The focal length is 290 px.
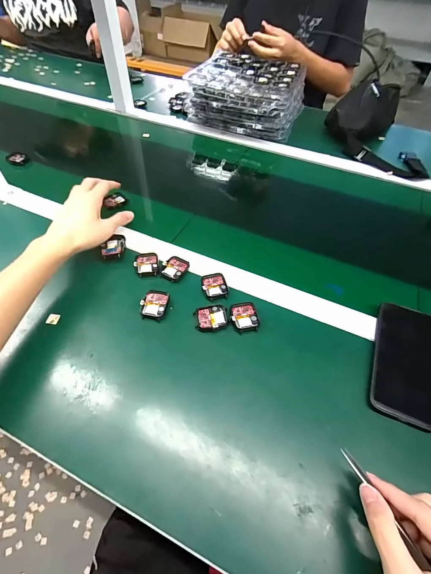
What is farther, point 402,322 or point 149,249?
point 149,249

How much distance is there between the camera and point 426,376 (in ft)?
1.172

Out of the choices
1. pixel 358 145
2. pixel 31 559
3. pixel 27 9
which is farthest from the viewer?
pixel 27 9

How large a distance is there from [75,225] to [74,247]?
35 mm

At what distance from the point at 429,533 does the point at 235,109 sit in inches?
32.42

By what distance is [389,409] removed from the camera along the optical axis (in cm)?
33.6

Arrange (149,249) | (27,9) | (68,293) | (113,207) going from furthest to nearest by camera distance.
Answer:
(27,9) → (113,207) → (149,249) → (68,293)

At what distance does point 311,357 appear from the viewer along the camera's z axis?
391 mm

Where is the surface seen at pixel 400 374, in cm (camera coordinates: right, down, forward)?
(22.9, 10.9, 35.5)

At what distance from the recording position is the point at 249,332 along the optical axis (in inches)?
16.03

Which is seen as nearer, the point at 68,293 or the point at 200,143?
the point at 68,293

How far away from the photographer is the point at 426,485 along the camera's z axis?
304 millimetres

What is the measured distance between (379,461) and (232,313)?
0.243 meters

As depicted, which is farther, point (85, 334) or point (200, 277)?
point (200, 277)

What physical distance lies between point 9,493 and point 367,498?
42.98 inches

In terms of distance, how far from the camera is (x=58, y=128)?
1379mm

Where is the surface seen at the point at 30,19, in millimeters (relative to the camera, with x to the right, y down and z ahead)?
(-727, -1050, 1129)

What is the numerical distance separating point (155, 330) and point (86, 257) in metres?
0.181

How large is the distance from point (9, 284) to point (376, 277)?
0.544 m

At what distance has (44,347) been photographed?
1.291 feet

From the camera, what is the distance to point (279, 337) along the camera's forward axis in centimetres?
40.6

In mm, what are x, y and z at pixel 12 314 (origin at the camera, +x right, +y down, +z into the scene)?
(-247, 34, 351)

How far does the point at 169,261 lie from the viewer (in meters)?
0.470
